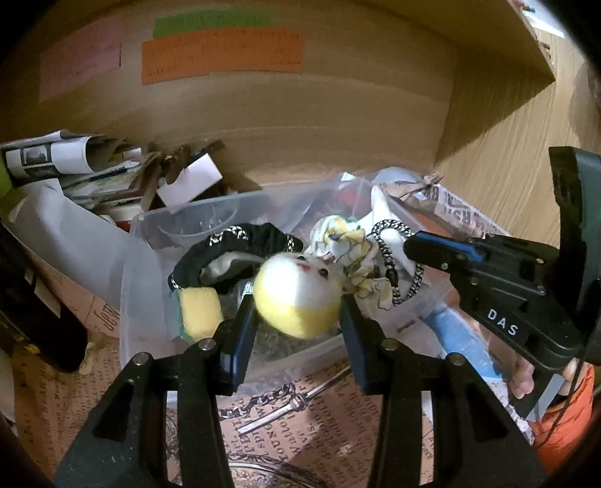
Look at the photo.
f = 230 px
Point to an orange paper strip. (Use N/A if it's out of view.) <222, 56>
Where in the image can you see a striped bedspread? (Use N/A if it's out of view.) N/A
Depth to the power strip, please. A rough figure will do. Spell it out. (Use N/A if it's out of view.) N/A
